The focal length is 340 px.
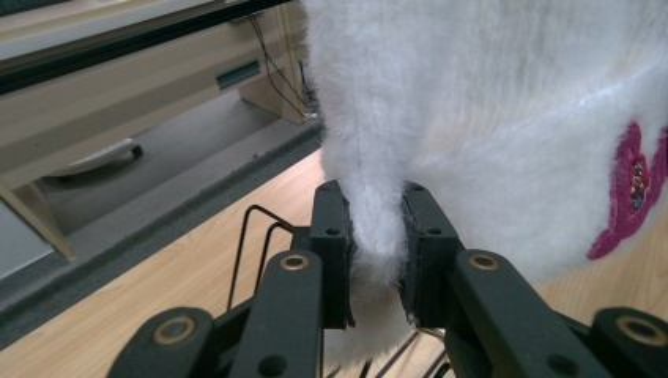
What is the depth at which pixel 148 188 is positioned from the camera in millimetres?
1521

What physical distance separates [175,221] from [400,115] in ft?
4.69

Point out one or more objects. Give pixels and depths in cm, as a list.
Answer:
- white fabric (377, 229): 9.1 cm

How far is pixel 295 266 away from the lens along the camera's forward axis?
7.0 centimetres

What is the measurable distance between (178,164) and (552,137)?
1.72 m

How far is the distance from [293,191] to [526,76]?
420 millimetres

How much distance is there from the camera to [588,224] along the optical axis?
0.508 feet

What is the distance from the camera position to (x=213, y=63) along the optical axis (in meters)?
1.36

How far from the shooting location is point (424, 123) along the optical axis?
10.4cm

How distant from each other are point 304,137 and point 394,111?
1.63 meters

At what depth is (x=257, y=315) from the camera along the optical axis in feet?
0.18

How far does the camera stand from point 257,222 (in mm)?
472

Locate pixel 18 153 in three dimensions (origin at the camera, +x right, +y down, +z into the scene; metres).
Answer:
(-0.975, -0.110, 1.047)

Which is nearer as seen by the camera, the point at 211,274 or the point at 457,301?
the point at 457,301

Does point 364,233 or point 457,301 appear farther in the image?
point 364,233

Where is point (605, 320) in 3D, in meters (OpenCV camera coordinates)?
(0.044, 0.021, 0.054)

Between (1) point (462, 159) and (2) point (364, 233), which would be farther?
(1) point (462, 159)

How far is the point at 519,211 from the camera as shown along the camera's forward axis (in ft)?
0.47
